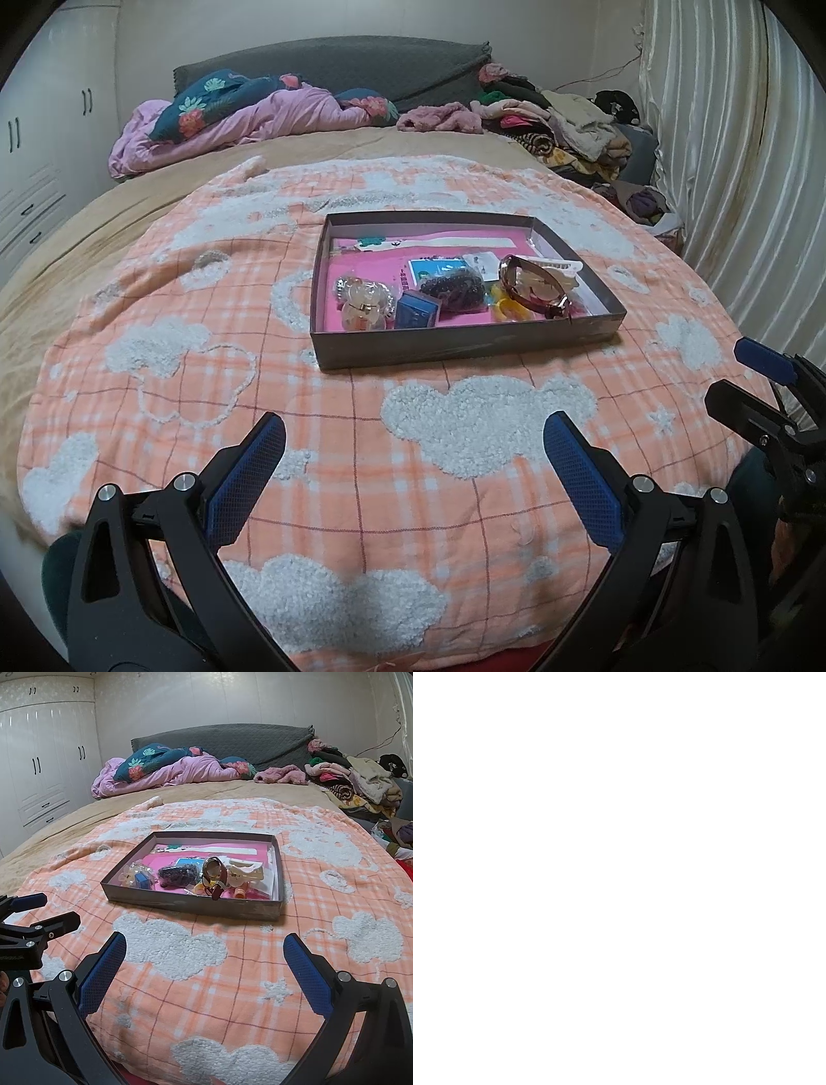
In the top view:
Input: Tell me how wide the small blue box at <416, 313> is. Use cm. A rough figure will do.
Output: I'd say 3 centimeters.
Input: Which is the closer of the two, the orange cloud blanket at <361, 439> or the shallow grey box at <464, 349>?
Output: Pretty sure it's the orange cloud blanket.
